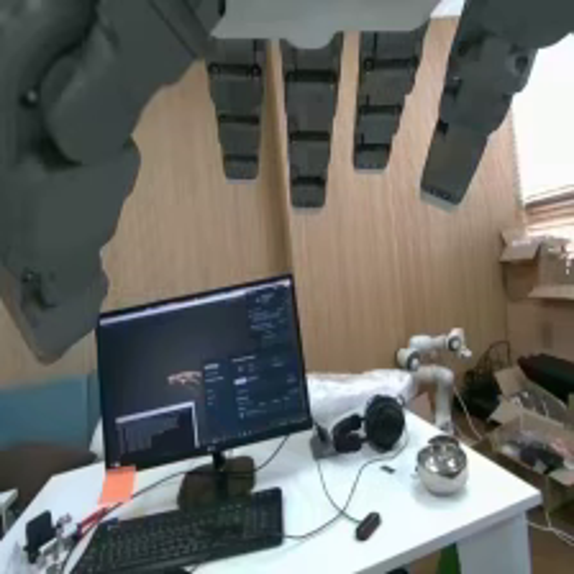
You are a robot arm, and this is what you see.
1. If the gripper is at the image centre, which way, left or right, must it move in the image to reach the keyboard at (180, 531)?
Left
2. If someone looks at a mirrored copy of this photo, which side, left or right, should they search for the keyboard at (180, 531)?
Right
